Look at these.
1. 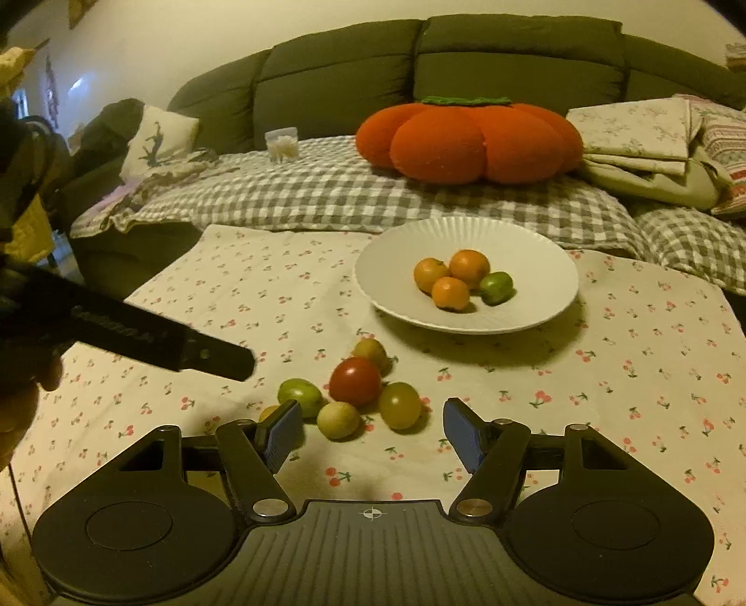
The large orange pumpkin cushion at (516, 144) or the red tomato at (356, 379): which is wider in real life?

the large orange pumpkin cushion

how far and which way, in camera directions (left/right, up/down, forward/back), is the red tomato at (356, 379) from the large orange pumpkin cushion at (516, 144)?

left: 192 millimeters, down: 263 millimeters, back: 134 millimeters

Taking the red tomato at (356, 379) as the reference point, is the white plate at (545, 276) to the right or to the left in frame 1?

right

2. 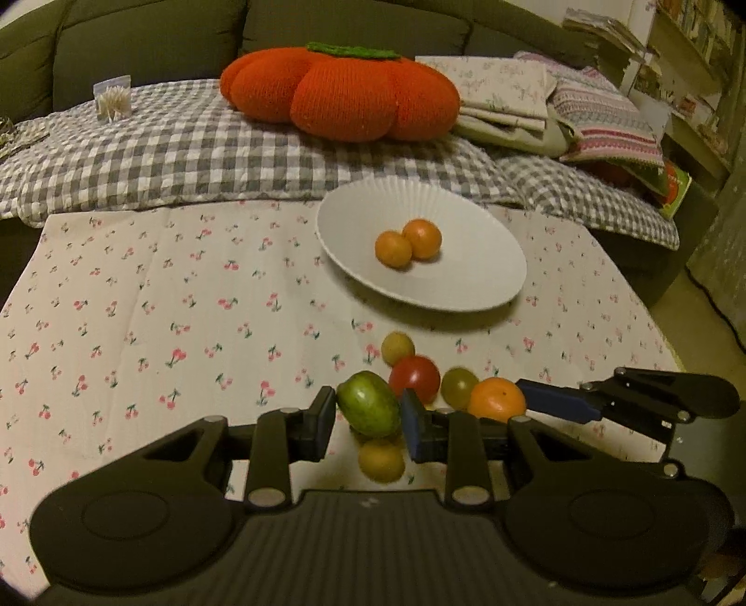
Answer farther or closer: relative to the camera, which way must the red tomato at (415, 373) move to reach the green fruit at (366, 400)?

closer

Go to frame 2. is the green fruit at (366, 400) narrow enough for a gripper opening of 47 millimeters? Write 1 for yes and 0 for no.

1

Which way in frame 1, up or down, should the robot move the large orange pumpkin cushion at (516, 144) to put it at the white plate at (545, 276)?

down

